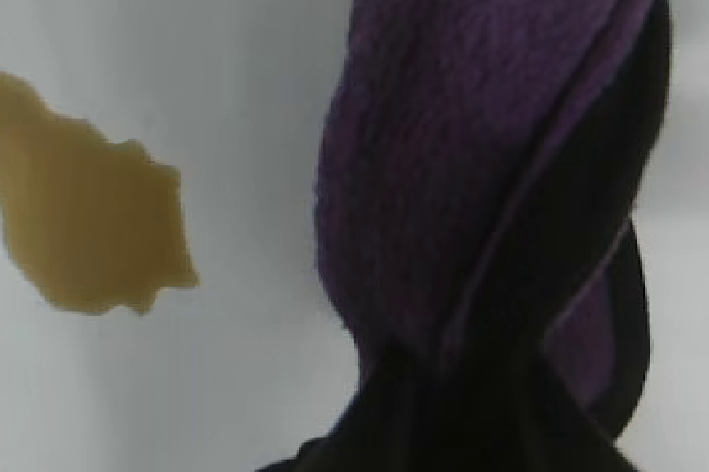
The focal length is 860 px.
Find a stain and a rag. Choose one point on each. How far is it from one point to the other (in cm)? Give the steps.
Stain: pixel (76, 197), depth ≈ 21.8 cm
Rag: pixel (479, 138), depth ≈ 11.6 cm
Gap across the image ≈ 9.7 cm
Depth gap = 21.8 − 11.6 = 10.2 cm
Distance = √(gap across the image² + depth gap²) = √(9.7² + 10.2²) = 14.1 cm
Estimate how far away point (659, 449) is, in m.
0.192
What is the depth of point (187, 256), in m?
0.213
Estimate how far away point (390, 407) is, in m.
0.097
